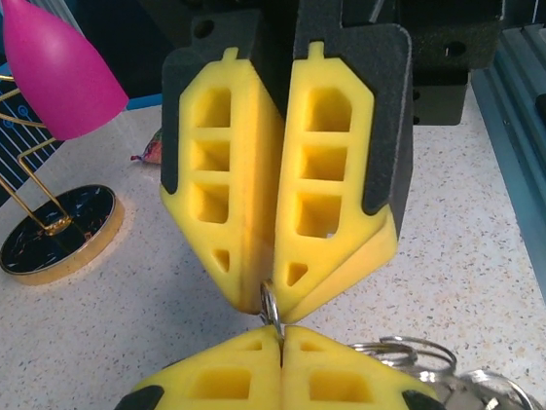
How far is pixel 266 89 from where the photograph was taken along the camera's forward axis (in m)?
0.101

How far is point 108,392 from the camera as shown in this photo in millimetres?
312

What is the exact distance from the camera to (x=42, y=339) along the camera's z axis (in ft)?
1.230

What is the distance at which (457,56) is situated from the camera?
108 millimetres

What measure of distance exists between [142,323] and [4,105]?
0.498 meters

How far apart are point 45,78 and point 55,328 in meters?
0.241

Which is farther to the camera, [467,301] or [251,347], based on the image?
[467,301]

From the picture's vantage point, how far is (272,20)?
0.105 metres

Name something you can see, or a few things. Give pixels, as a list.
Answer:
- keyring (412,351)

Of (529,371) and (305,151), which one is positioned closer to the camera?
(305,151)

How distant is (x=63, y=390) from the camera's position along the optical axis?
32.6cm

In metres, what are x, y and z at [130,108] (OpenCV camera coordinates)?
(-0.294, -0.200, 0.788)

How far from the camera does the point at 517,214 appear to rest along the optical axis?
335mm

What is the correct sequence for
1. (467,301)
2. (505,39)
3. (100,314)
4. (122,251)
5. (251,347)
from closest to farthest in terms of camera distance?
(251,347), (467,301), (100,314), (122,251), (505,39)

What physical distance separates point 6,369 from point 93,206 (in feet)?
0.666

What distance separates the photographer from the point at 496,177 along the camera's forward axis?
36.6 centimetres

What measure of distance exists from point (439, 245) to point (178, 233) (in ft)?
0.907

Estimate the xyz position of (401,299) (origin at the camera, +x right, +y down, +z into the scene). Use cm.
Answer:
(10.3, 7.6, 30.1)
